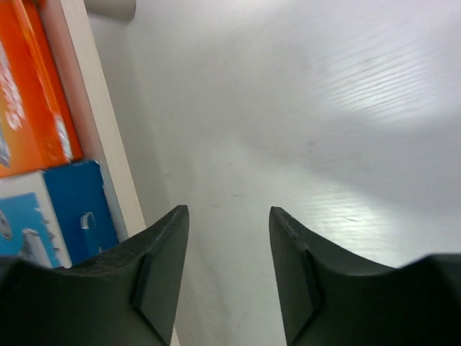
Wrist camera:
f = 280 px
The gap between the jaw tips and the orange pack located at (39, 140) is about 11.8cm.
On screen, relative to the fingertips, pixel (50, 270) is lower.
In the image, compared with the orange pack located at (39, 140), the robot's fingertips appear lower.
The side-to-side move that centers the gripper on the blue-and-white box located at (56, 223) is 9.6cm left.
